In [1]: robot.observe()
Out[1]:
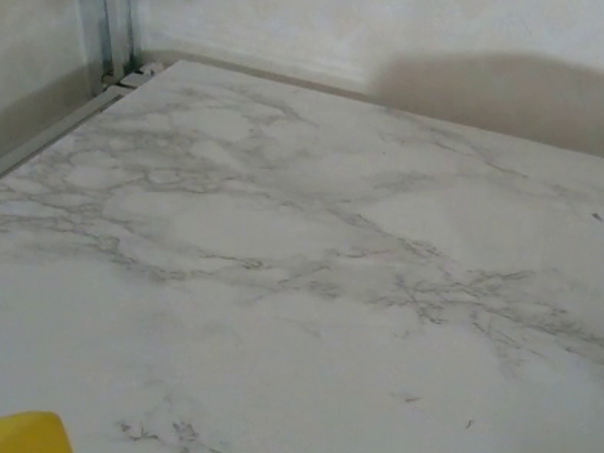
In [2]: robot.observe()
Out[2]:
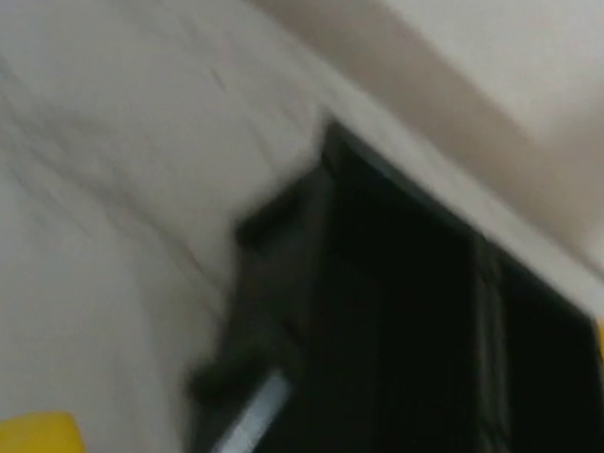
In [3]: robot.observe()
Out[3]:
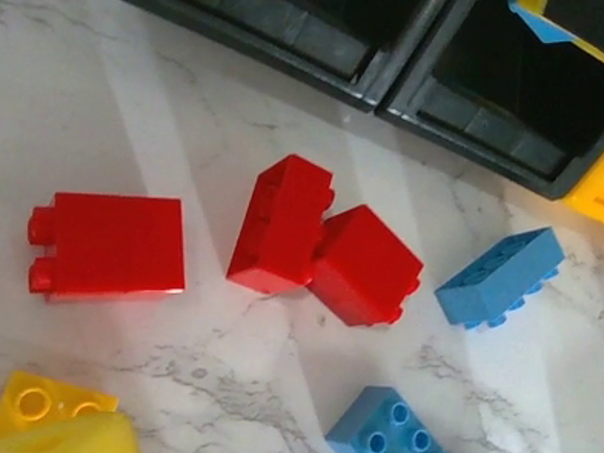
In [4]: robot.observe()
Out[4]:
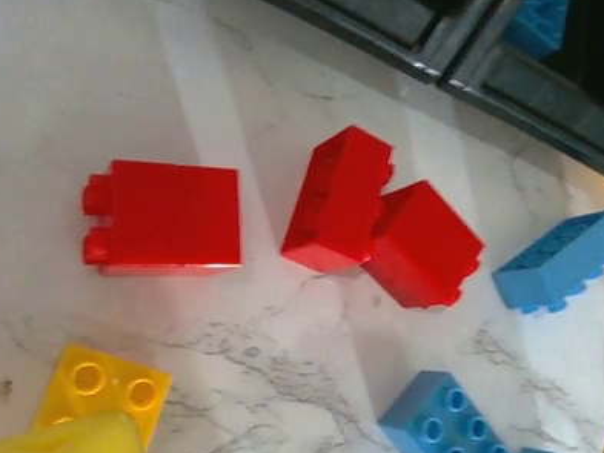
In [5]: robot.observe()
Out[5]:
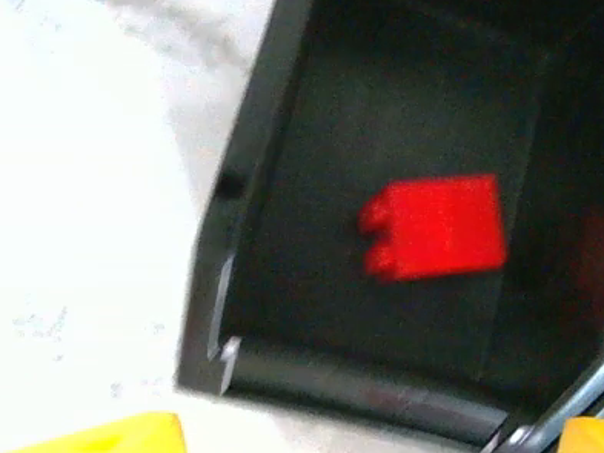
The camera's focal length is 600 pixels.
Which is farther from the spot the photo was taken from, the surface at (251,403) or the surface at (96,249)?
the surface at (96,249)
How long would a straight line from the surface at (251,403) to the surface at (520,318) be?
10.0 cm
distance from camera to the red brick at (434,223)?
20.1 cm
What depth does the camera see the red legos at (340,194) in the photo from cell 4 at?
21.3 cm
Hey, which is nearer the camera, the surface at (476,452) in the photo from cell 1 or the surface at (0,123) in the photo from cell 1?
the surface at (476,452) in the photo from cell 1
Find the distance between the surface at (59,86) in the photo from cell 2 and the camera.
30.8 cm
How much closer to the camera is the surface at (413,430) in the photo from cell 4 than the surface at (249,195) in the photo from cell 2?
13.2 cm
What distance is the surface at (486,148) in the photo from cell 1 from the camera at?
43.2 cm
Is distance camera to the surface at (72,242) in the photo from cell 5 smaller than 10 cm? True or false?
false
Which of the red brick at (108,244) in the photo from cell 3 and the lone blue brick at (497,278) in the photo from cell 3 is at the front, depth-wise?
the red brick
